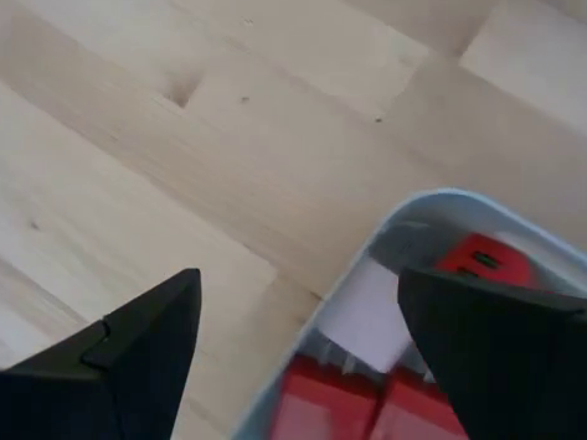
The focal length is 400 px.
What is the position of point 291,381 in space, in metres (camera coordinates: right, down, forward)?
(-0.001, 0.079, 0.198)

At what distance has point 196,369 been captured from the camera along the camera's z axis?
233 millimetres

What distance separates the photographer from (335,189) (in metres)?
0.220

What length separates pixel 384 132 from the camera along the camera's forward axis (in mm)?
217

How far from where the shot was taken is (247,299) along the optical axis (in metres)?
0.228

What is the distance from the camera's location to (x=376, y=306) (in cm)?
19.3

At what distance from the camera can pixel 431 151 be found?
0.703 feet

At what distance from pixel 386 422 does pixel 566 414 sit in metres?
0.148

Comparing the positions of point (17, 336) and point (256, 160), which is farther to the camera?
point (17, 336)

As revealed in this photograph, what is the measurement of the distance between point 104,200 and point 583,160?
25.9cm

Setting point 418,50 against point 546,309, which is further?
point 418,50

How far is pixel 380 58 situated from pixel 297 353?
16.4 cm

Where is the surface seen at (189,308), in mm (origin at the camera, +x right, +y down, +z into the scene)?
(-24, 21, 93)

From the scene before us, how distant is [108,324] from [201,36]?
0.199 m

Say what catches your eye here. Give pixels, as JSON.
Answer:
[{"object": "clear plastic tray", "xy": [350, 288]}]

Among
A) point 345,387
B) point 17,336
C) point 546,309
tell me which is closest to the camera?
point 546,309

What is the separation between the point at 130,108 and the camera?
0.760 feet

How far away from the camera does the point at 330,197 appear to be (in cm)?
22.1
